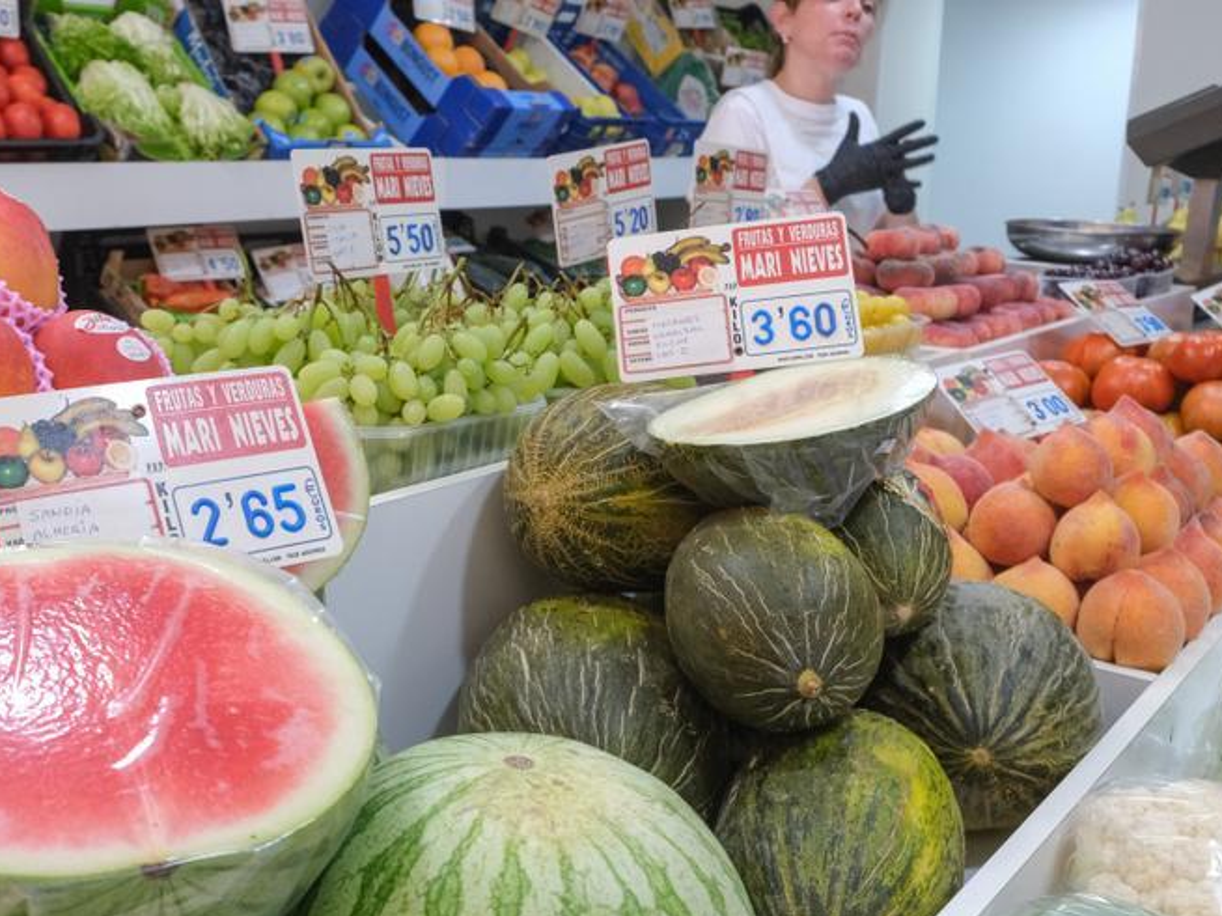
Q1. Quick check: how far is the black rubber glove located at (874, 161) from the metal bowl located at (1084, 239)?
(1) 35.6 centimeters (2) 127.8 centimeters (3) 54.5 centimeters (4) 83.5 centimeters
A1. (1)

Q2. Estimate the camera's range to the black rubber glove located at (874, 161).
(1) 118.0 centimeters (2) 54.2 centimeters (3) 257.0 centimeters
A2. (3)

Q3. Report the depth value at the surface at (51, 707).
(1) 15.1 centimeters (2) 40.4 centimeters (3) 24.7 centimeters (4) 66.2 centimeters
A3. (4)

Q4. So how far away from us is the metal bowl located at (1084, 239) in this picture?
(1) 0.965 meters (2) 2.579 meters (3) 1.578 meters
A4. (2)

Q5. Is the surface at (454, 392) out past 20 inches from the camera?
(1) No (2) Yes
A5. (2)

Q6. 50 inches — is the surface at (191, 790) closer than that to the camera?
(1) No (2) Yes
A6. (2)

